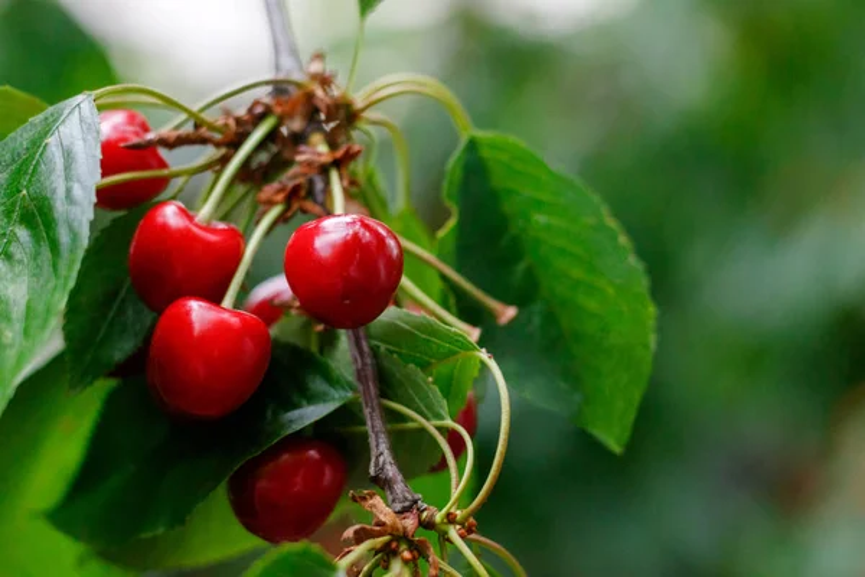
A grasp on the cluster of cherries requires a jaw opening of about five centimetres.
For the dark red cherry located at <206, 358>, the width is two centimetres.
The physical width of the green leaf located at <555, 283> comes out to four centimetres.
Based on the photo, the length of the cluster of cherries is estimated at eight centimetres.
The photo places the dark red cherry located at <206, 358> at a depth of twenty-four centimetres.
